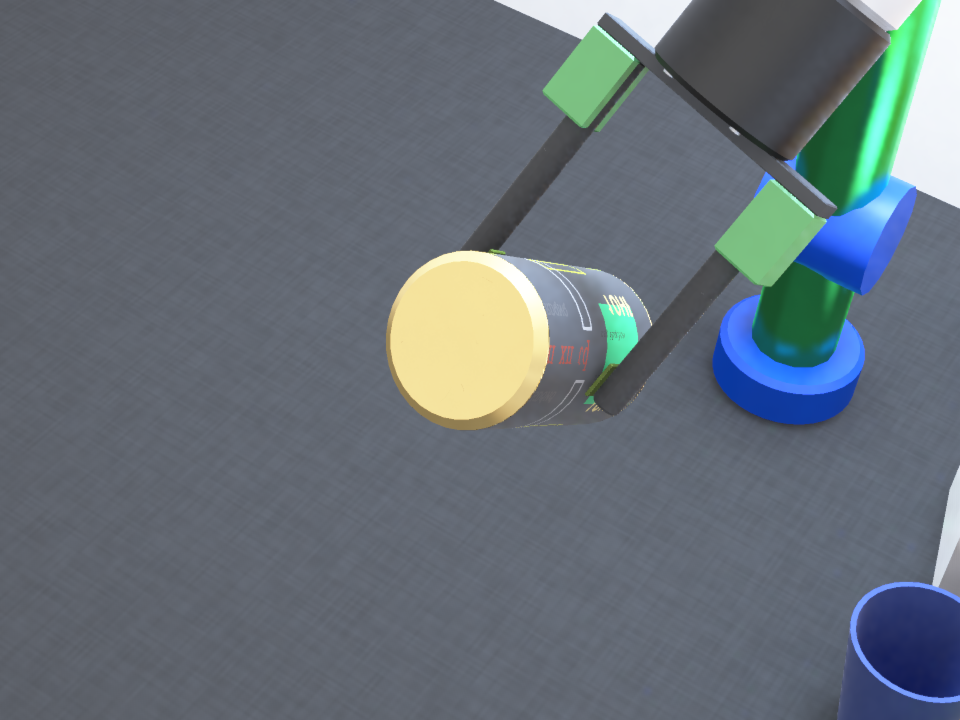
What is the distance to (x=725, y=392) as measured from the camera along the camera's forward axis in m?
1.177

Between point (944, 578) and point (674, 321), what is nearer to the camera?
point (674, 321)

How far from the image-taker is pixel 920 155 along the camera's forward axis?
1.701 metres

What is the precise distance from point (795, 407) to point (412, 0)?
510 millimetres

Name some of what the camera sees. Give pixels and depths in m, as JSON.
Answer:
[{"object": "can", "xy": [509, 340], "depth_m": 0.667}]

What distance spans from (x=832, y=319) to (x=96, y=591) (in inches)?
18.37

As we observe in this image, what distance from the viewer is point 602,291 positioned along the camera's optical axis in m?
0.735

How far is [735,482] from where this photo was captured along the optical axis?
112.8cm

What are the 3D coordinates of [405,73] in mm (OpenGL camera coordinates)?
(-56, 216, -1396)

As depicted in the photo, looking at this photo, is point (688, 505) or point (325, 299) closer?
point (688, 505)

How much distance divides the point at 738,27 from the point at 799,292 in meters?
0.472

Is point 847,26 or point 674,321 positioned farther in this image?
point 674,321

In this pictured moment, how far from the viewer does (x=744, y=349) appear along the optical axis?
1162 mm

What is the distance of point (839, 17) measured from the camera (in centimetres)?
65.3

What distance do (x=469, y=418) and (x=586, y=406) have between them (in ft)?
0.237

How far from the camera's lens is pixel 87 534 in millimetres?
1051

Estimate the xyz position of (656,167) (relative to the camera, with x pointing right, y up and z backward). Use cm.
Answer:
(12.8, 14.0, -134.3)

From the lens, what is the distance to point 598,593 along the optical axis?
1.056 metres
